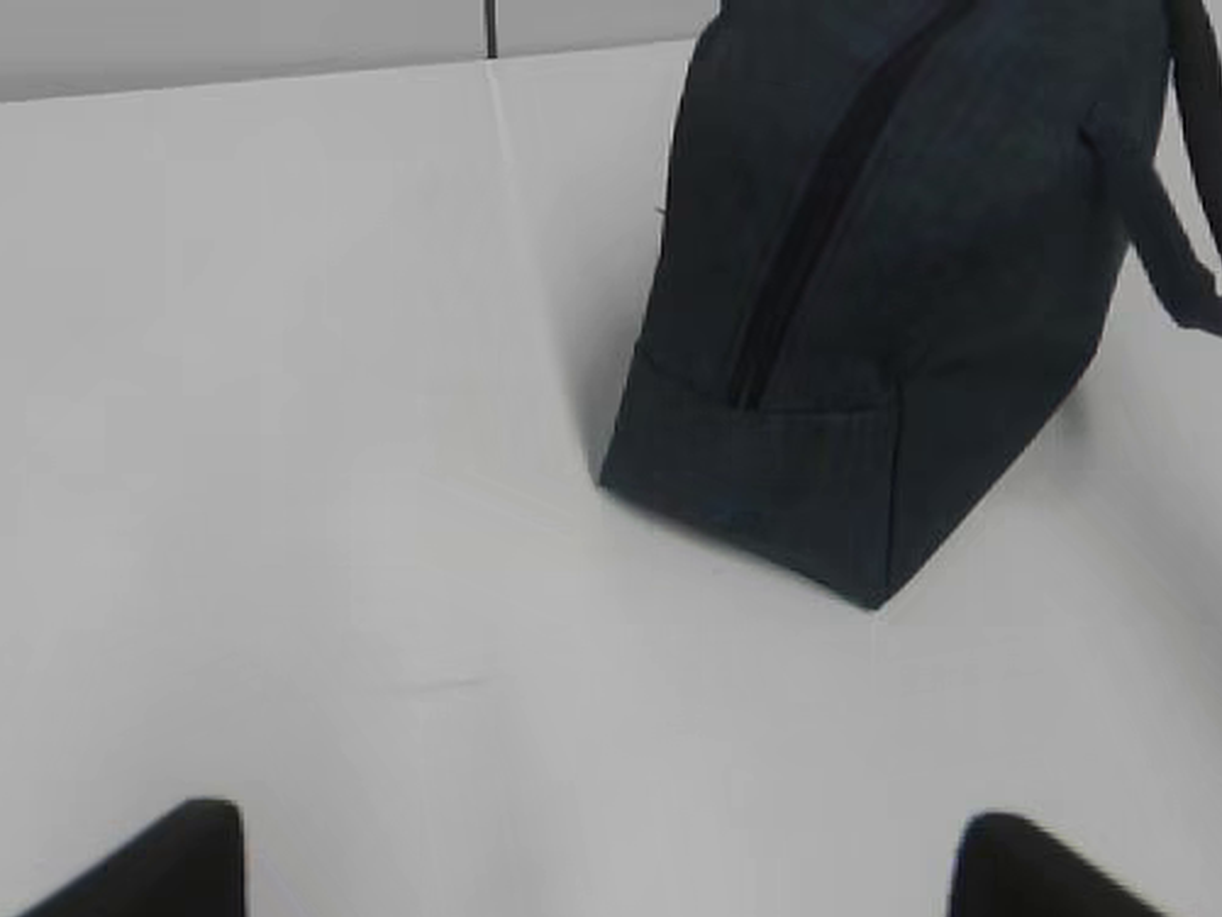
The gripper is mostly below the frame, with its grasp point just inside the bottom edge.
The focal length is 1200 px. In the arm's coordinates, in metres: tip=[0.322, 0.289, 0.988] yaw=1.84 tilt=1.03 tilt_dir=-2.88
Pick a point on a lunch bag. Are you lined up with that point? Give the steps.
Lunch bag: at (893, 271)
Where the gripper would land if lowered vertically: below the image
Offset right in the image: about 0.090 m
Offset up in the image: about 0.232 m
Image right, in the arm's axes = (cos(yaw), sin(yaw)) = (cos(1.84), sin(1.84)) = (-0.266, 0.964)
Image up, in the arm's axes = (-sin(yaw), cos(yaw)) = (-0.964, -0.266)
Move = offset right * image right + offset up * image up = 0.090 * (-0.266, 0.964) + 0.232 * (-0.964, -0.266) = (-0.248, 0.025) m
Goal = tip + move = (0.322, 0.289) + (-0.248, 0.025) = (0.074, 0.314) m
Length of the move = sqrt((-0.248)^2 + 0.025^2) = 0.249 m
Lined up (within 0.02 m)? 0.249 >= 0.02, so no
